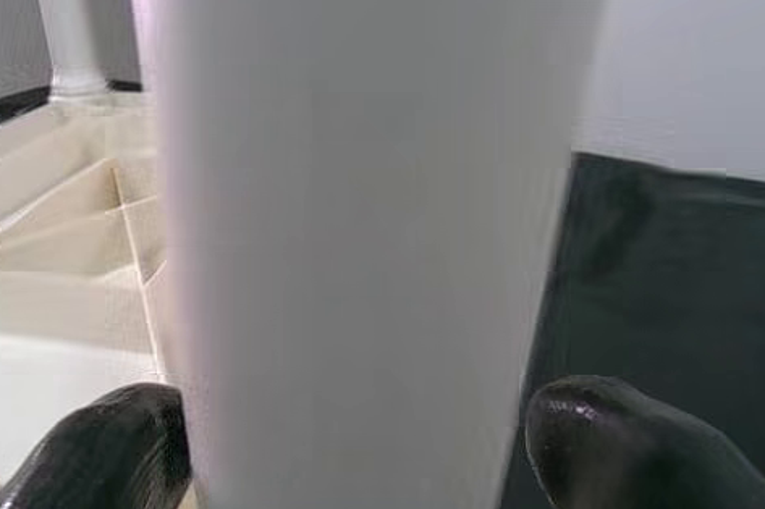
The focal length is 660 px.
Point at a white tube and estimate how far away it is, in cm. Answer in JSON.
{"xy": [70, 26], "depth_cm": 51.1}
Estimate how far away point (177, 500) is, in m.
0.079
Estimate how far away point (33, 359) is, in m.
0.272
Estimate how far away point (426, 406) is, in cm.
6.1
